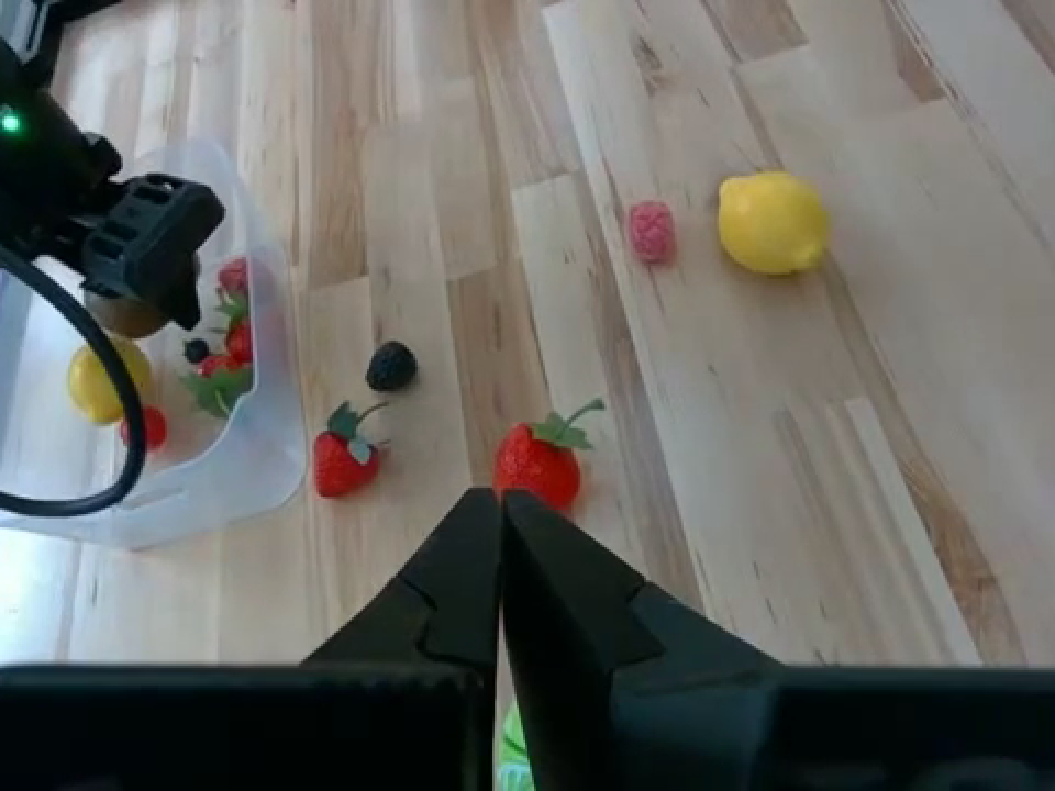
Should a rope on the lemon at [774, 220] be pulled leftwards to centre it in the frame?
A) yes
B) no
A)
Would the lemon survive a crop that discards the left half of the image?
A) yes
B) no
A)
